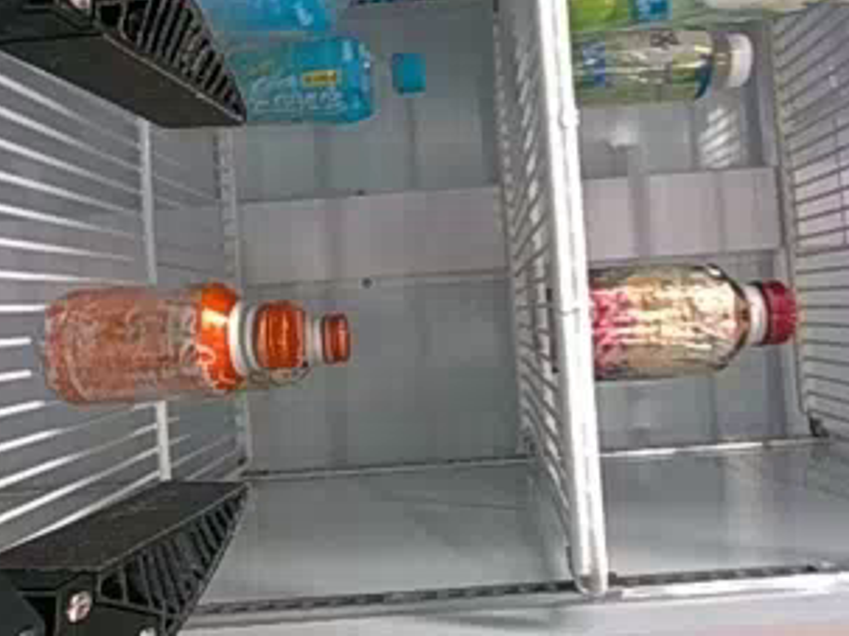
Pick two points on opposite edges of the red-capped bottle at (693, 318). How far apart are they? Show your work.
Physical size ≈ 5.9 cm
Edges: (690, 263), (697, 369)
Size in the image = sqrt((697 - 690)^2 + (369 - 263)^2) = 106 px
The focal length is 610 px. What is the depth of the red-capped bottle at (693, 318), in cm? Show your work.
Depth = focal length * physical size / size in the image = 610 * 5.9 / 106 = 34.0 cm
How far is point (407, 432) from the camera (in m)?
0.628
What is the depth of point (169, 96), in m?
0.168
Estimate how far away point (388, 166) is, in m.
0.640
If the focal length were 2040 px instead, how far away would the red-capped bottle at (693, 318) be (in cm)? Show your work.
Depth = focal length * physical size / size in the image = 2040 * 5.9 / 106 = 113.5 cm
